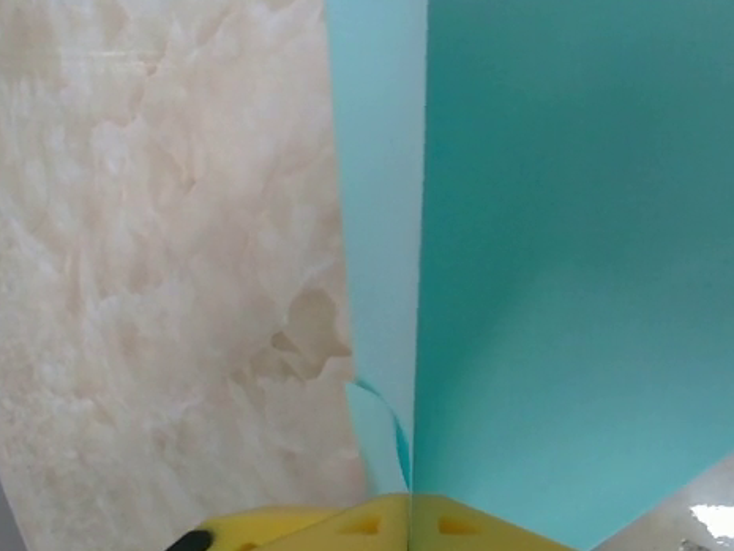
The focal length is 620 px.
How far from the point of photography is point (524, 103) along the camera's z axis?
134 mm

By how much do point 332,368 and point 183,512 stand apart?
15.6 centimetres

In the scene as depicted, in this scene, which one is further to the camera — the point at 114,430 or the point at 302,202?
the point at 114,430

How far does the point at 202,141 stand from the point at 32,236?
184 mm

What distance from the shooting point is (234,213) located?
0.721ft

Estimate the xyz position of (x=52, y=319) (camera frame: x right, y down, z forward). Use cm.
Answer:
(-17.8, 2.5, 36.4)

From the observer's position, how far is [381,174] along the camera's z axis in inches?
6.64

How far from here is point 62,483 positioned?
0.428 meters

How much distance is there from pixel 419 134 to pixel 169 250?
13.7 cm

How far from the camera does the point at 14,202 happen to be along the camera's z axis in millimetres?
360

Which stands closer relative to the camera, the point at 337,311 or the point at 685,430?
the point at 685,430

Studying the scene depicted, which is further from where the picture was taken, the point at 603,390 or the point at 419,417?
the point at 419,417

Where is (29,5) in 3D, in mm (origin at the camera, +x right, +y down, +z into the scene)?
(-152, -122, 291)

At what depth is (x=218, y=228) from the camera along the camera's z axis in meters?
0.228

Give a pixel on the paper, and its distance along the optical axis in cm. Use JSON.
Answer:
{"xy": [599, 220], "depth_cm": 12.7}

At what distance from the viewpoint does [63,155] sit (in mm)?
302

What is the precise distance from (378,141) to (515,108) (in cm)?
4.3

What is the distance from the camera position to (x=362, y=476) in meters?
0.205
